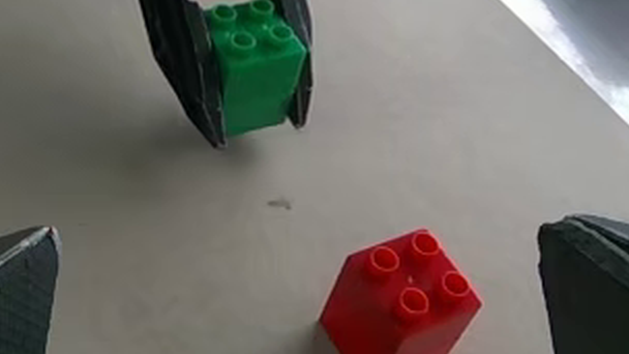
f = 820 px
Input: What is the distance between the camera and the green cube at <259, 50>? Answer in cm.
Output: Close to 28.0cm.
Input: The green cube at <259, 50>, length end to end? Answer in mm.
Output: 44mm.
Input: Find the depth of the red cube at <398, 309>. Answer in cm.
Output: Around 21.9cm.
